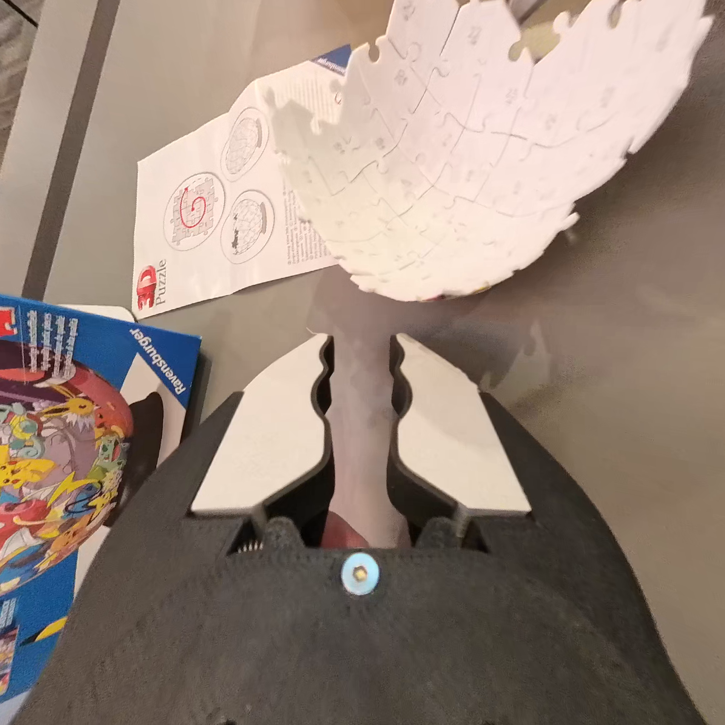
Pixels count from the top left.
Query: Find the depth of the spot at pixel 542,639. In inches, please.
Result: ~1.7 in
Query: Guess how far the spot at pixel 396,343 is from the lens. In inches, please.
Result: ~4.6 in
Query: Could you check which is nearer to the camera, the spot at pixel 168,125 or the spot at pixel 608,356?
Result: The spot at pixel 608,356
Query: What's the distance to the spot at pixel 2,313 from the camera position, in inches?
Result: ~5.2 in
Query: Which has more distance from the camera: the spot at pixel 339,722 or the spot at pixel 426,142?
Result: The spot at pixel 426,142
